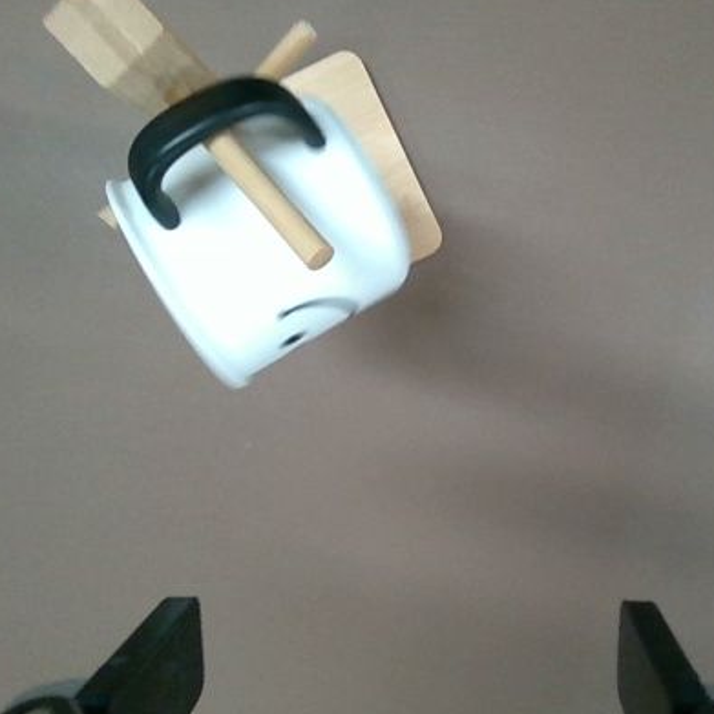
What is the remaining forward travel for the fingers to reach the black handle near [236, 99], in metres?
0.066 m
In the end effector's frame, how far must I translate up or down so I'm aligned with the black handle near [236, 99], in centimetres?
14.1 cm up
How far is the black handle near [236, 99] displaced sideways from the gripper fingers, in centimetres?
5.7 cm left
